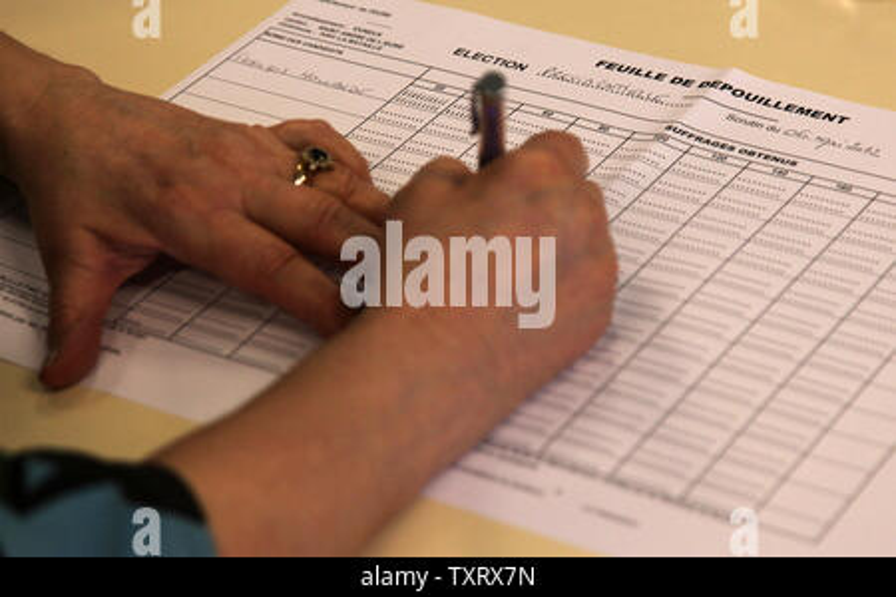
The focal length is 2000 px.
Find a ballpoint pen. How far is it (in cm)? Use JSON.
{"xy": [488, 116], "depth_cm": 78.6}
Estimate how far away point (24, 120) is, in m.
0.899
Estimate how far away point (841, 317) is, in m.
0.838
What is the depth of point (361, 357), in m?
0.761
